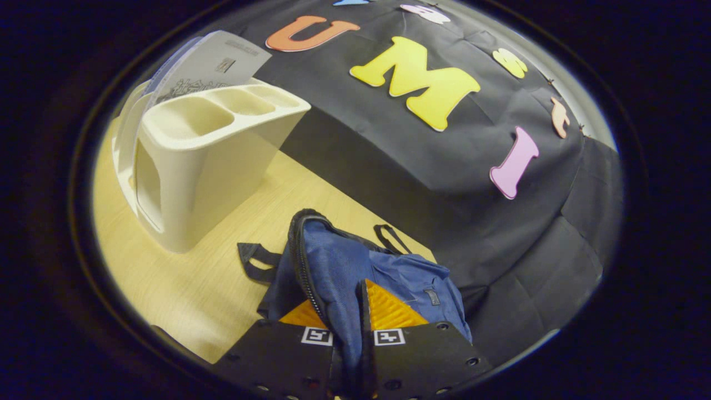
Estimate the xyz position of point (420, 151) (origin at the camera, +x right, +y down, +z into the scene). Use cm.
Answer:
(18.6, -17.5, 47.4)

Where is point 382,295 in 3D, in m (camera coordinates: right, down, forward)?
(0.019, 0.073, 0.111)

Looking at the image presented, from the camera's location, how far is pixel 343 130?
0.455 m

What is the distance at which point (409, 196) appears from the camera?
0.536 metres

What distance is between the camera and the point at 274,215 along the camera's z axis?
10.96 inches

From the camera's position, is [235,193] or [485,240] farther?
[485,240]

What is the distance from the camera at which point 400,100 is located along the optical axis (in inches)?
16.65

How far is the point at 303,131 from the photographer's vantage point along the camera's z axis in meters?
0.456

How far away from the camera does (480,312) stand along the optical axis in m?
0.542

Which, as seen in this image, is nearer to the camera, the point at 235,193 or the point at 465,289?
the point at 235,193

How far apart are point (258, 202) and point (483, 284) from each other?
0.949 meters

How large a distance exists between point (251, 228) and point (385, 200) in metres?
0.415

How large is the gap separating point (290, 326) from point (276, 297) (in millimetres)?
96

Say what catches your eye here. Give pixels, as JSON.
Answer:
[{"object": "schoolbag", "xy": [355, 266]}]

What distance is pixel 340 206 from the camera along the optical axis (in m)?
0.466

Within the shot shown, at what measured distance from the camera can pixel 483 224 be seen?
0.548 meters

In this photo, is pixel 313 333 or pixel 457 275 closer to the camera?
pixel 313 333

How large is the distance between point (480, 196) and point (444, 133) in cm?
27.3
